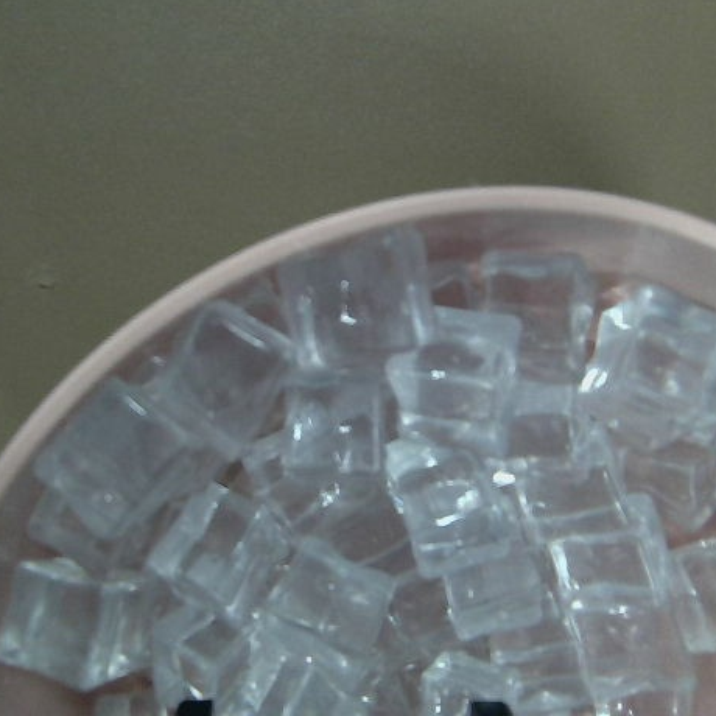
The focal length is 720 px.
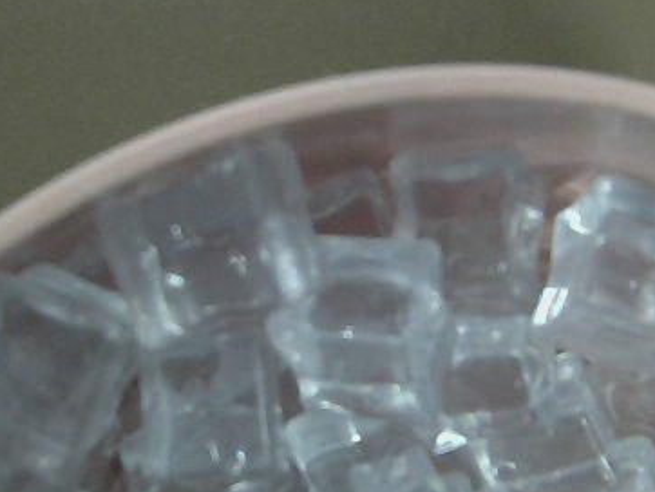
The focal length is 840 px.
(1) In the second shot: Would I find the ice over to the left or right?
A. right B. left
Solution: A
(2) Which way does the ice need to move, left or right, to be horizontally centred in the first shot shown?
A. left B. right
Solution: B
